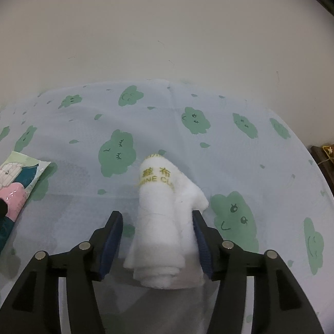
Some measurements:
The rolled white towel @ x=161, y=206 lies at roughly nine centimetres from the camera.
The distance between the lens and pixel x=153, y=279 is six centimetres.
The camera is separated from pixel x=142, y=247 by seven centimetres.
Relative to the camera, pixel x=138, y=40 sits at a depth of twenty-five centimetres.
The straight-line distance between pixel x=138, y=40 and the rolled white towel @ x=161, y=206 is thirty-three centimetres.
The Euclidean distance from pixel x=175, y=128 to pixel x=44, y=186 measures eighteen centimetres.
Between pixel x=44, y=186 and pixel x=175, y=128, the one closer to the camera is pixel x=44, y=186.
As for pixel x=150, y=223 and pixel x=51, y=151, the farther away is pixel x=51, y=151.
